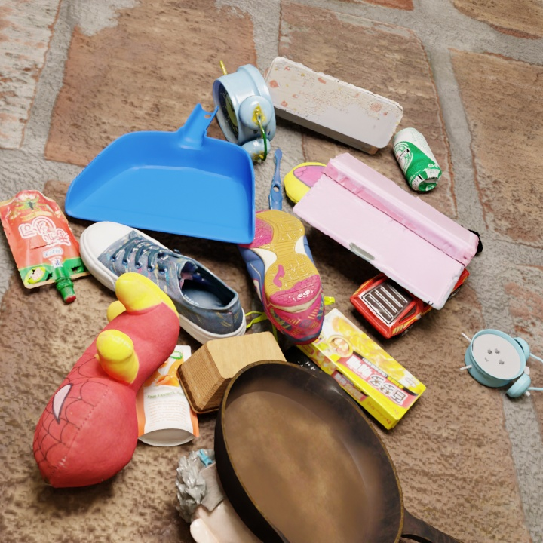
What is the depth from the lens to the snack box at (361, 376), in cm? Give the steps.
Edges: (322, 326), (411, 407)
Actual size parallel to the image plane ≈ 14.7 cm
Size in pixels = √((411 − 322)² + (407 − 326)²) = 120 px
Focal length ≈ 690 px
Distance = focal length × actual size / size in pixels = 690 × 14.7 / 120 = 84.5 cm
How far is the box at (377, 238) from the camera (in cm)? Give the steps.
Edges: (316, 181), (461, 274)
Actual size parallel to the image plane ≈ 23.1 cm
Size in pixels = √((461 − 316)² + (274 − 181)²) = 172 px
Distance = focal length × actual size / size in pixels = 690 × 23.1 / 172 = 92.7 cm
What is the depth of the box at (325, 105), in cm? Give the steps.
Edges: (264, 77), (396, 130)
Actual size parallel to the image plane ≈ 22.2 cm
Size in pixels = √((396 − 264)² + (130 − 77)²) = 142 px
Distance = focal length × actual size / size in pixels = 690 × 22.2 / 142 = 107.9 cm
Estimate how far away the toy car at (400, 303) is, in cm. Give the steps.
Edges: (382, 335), (467, 270)
Actual size parallel to the image plane ≈ 14.4 cm
Size in pixels = √((467 − 382)² + (335 − 270)²) = 107 px
Distance = focal length × actual size / size in pixels = 690 × 14.4 / 107 = 92.9 cm
